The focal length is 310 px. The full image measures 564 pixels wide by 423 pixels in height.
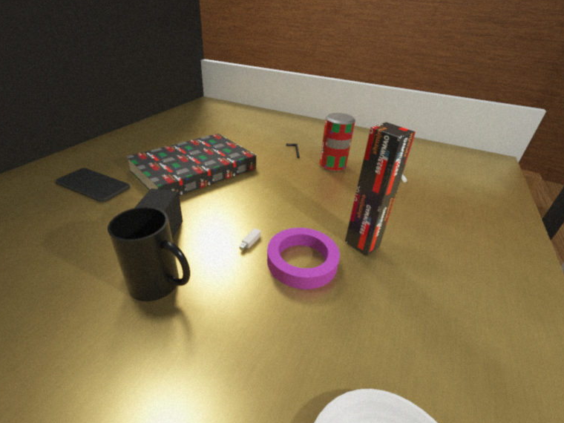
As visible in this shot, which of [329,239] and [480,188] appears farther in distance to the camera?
[480,188]

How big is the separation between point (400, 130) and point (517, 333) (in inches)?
11.81

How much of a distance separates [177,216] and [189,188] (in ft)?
0.391

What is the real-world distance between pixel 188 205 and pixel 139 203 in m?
0.123

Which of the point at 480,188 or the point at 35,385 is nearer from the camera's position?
the point at 35,385

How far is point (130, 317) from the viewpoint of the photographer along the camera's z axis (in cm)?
38.9

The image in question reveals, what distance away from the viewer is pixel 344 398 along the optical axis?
307 millimetres

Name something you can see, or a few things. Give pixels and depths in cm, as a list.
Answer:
- book [191, 164]: 65.8 cm
- box [378, 185]: 43.8 cm
- mug [147, 254]: 36.7 cm
- phone [93, 185]: 61.8 cm

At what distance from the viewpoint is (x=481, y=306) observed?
0.437m

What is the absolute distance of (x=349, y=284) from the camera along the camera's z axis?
456mm

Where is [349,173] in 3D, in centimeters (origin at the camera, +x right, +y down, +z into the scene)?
(16.0, -9.1, 73.8)

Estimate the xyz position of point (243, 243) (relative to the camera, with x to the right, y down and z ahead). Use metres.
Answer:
(-0.062, 0.052, 0.499)

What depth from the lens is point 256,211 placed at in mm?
591

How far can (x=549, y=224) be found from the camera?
1.373 metres

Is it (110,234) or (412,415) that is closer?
(412,415)

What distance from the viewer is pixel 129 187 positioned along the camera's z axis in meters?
0.628

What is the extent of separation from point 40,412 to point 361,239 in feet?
1.441

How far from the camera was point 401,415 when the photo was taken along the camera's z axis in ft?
0.998
